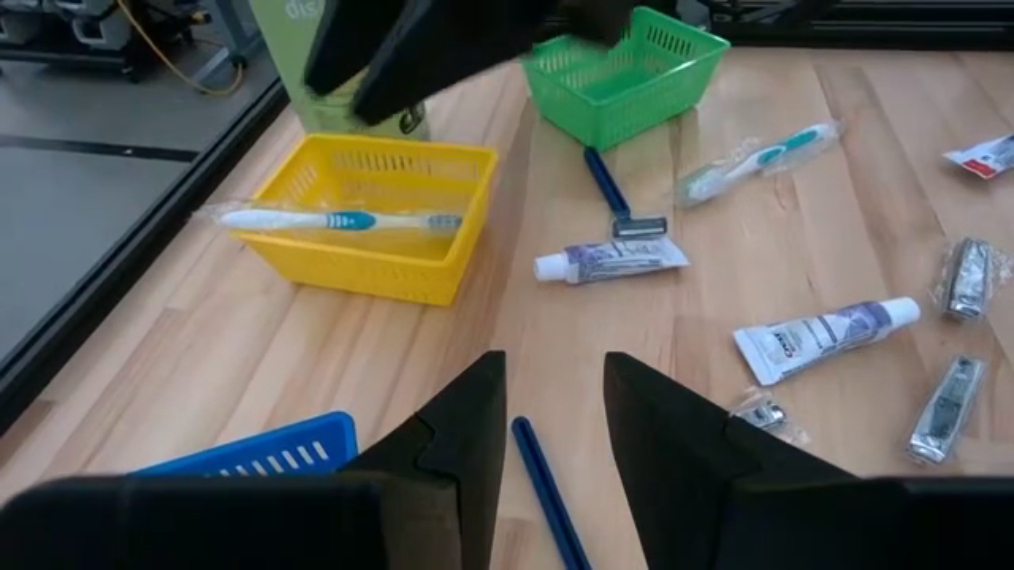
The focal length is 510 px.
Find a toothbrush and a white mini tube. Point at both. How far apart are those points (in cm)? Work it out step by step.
Toothbrush: at (716, 176), depth ≈ 40.0 cm
White mini tube: at (783, 347), depth ≈ 28.9 cm
Offset in the image plane ≈ 12.2 cm
Depth offset = 40.0 − 28.9 = 11.1 cm
Distance = √(offset in the image plane² + depth offset²) = √(12.2² + 11.1²) = 16.5 cm
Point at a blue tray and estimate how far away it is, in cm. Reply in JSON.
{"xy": [308, 448], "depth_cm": 23.3}
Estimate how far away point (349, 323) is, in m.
0.338
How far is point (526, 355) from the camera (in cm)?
31.3
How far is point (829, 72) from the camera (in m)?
0.502
